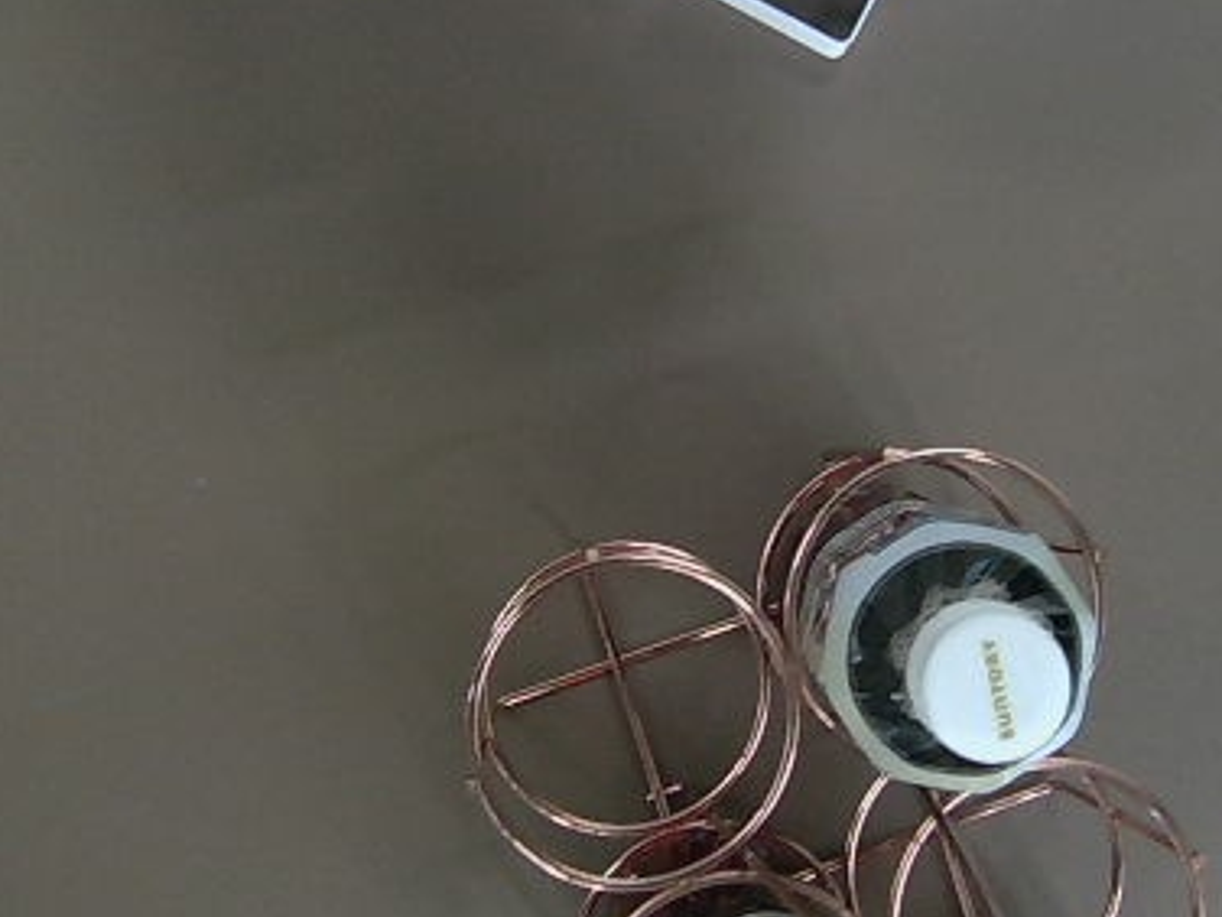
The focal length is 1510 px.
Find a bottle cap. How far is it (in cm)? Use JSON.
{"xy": [989, 677], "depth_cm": 29.6}
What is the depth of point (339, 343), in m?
0.50
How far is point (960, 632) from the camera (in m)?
0.30
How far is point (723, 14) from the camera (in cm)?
51.3
